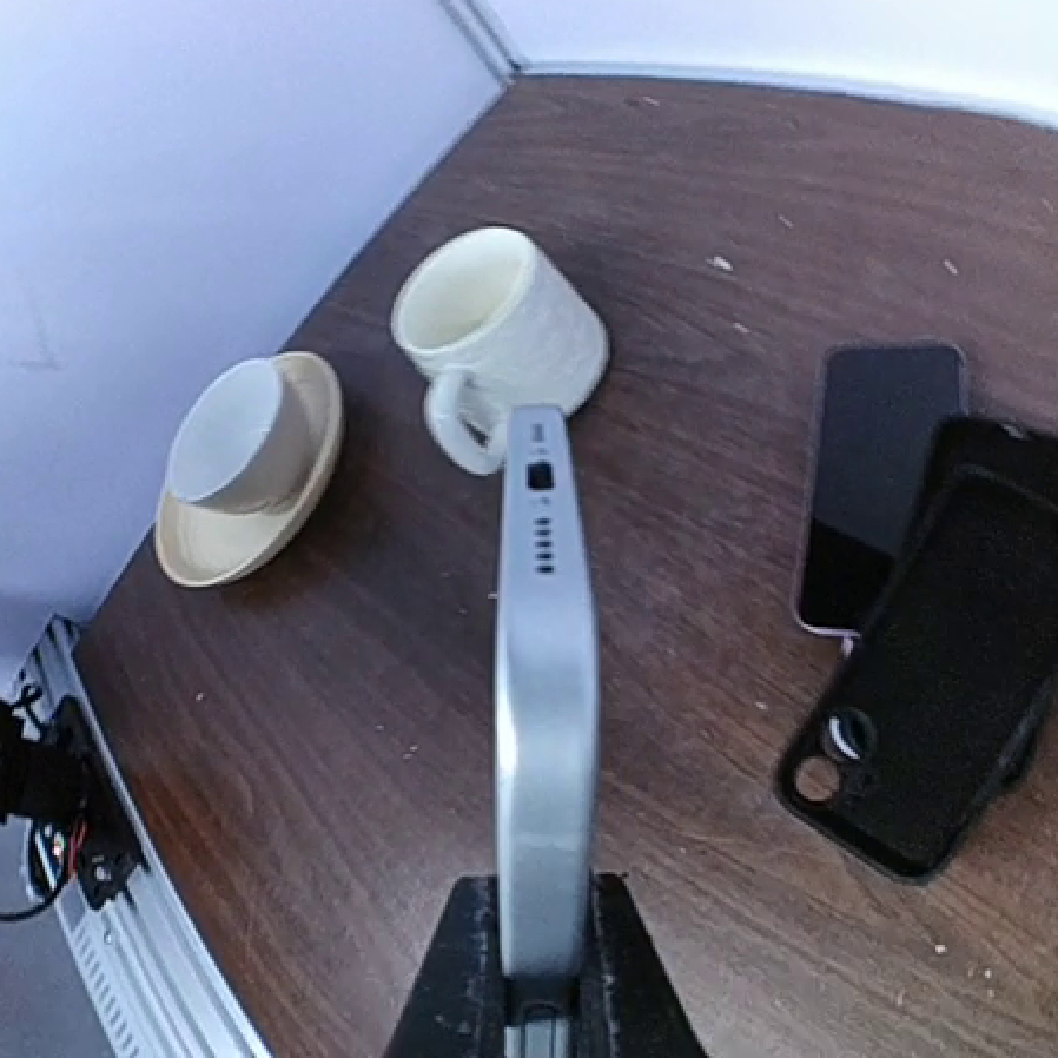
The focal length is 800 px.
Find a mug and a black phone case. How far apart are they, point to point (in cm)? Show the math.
Mug: at (503, 338), depth ~ 41.1 cm
Black phone case: at (941, 693), depth ~ 25.8 cm
Gap in the image plane ~ 22.4 cm
Depth gap = 41.1 - 25.8 = 15.3 cm
Distance = sqrt(gap in the image plane**2 + depth gap**2) = sqrt(22.4**2 + 15.3**2) = 27.1 cm
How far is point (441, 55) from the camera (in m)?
0.722
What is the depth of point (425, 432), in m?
0.522
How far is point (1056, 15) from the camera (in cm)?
33.4
